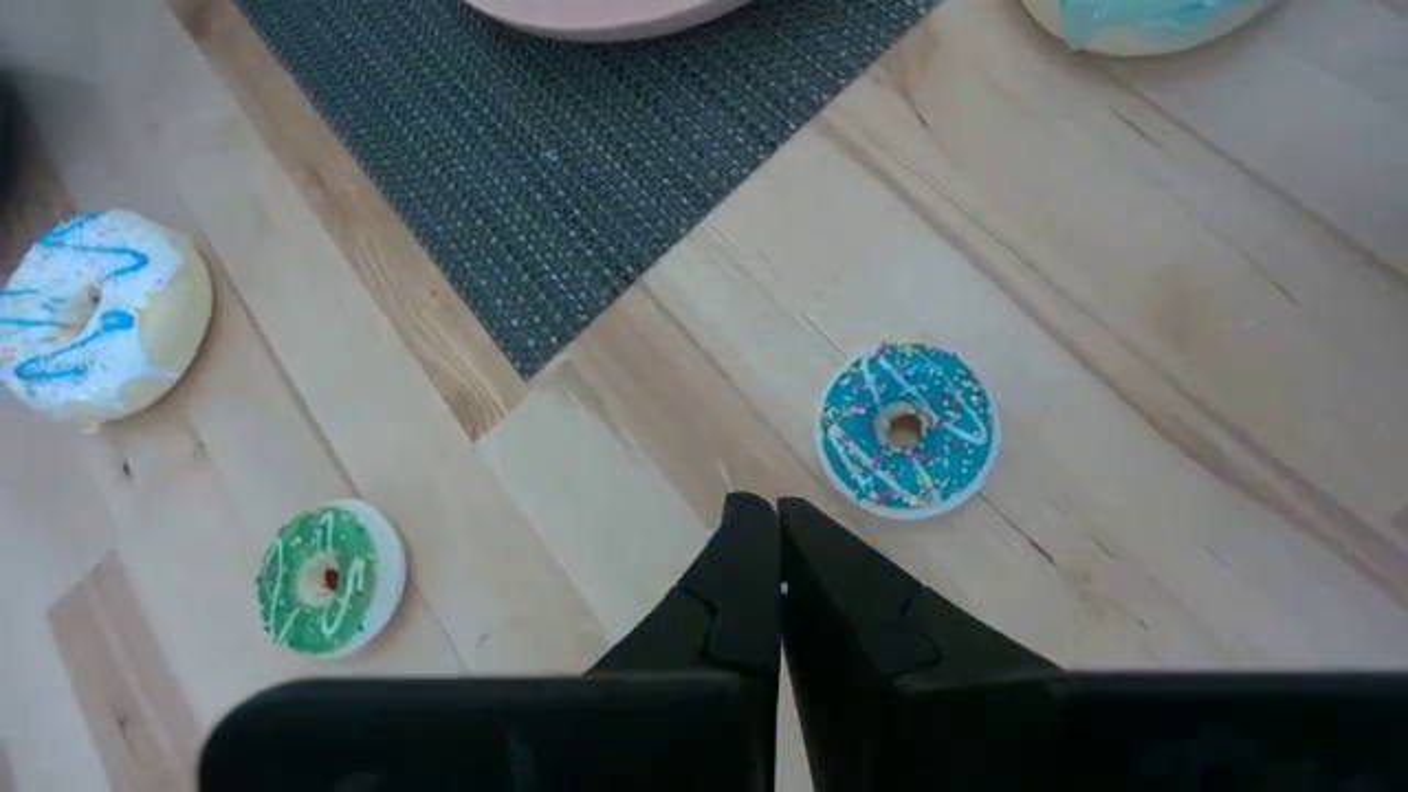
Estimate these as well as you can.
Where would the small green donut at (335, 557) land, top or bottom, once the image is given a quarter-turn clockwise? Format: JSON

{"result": "top"}

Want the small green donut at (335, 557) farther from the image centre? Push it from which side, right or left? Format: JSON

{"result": "right"}

